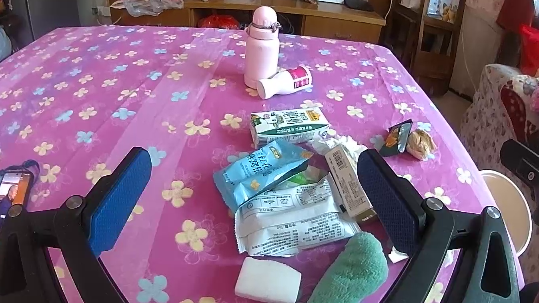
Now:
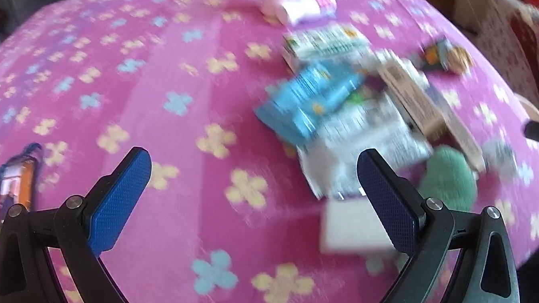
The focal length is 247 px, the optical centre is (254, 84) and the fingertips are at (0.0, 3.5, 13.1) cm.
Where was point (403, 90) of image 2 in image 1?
[341, 176]
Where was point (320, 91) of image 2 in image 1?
[267, 168]
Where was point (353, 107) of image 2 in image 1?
[292, 186]
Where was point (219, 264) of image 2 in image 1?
[158, 285]
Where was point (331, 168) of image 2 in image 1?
[256, 234]
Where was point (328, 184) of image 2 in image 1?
[252, 246]
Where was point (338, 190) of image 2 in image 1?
[259, 251]
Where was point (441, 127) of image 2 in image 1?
[368, 212]
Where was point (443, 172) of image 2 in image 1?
[354, 255]
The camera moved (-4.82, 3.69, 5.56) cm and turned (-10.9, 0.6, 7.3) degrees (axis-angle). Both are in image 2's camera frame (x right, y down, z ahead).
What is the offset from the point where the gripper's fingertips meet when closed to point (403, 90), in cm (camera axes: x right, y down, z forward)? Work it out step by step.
Match in image 1: (341, 176)
Lens distortion: too large to triangulate
Depth by eye: about 23.3 cm
Right of the camera: about 16.1 cm
Down from the camera: about 0.7 cm
From the fingertips = (right, down, depth) - fingertips = (16.1, 0.7, 23.3) - (0.0, 3.5, 13.1) = (16.1, -2.8, 10.2) cm
Is that point where the fingertips would close? no
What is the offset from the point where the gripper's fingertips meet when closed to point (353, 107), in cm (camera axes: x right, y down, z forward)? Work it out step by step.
Match in image 1: (292, 186)
Lens distortion: small
With the camera's turn undone = (292, 186) rotated by (10.9, -0.6, -7.3) degrees = (296, 129)
Disparity in x = 296 - 353 = -57 px
Pixels from centre = 296 - 254 = 42 px
Depth = (focal length * move right - pixels from centre * move ahead) / disparity = (247 * (-4.82) - 42 * 5.56) / (-57) = (-1190.54 - 233.52) / (-57) = -1424.06 / (-57) = 25.0 cm
Right of the camera: about 10.6 cm
Down from the camera: about 2.5 cm
From the fingertips = (right, down, depth) - fingertips = (10.6, 2.5, 25.0) - (0.0, 3.5, 13.1) = (10.6, -1.0, 11.9) cm
Is that point where the fingertips would close? no
